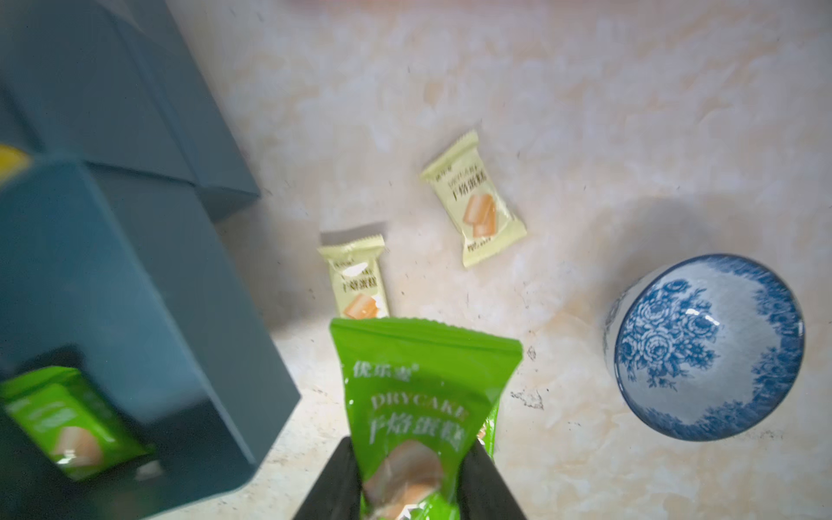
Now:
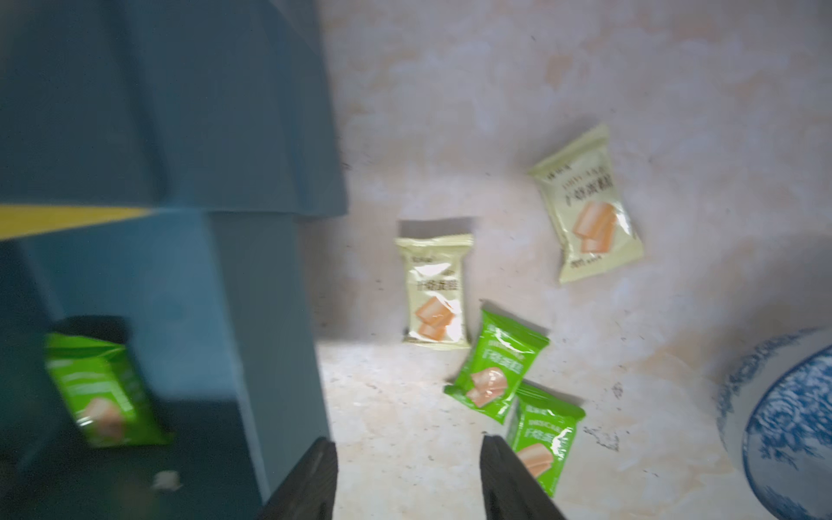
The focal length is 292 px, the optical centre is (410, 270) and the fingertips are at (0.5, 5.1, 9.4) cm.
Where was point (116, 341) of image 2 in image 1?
[68, 366]
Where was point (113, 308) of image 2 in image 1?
[60, 339]
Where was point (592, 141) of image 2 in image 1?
[466, 145]
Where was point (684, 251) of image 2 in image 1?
[558, 225]
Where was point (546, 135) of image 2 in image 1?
[432, 146]
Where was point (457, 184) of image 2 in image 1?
[366, 196]
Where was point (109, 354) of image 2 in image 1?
[64, 380]
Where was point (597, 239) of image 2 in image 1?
[485, 224]
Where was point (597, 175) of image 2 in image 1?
[474, 172]
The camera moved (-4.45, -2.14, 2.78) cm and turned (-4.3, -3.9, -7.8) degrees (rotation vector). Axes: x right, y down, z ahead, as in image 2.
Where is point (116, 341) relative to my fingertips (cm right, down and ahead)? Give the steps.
Same point in image 1: (68, 366)
Lens distortion: small, but non-square pixels can throw off triangulation
Depth ≈ 20.5 cm
Right of the camera ≈ -20.7 cm
Down from the camera ≈ 4.6 cm
From the fingertips = (right, down, depth) - fingertips = (-20.7, 4.6, 20.5) - (0.5, 5.1, 9.4) = (-21.2, -0.5, 11.1) cm
Would closing now pinch that exact spot? no
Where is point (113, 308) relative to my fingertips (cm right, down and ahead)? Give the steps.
Same point in image 1: (60, 339)
Lens distortion: small, but non-square pixels can throw off triangulation
Depth ≈ 20.1 cm
Right of the camera ≈ -20.5 cm
Down from the camera ≈ 2.4 cm
From the fingertips = (right, down, depth) - fingertips = (-20.5, 2.4, 20.1) - (0.5, 5.1, 9.4) = (-21.0, -2.7, 10.7) cm
Would closing now pinch that exact spot? no
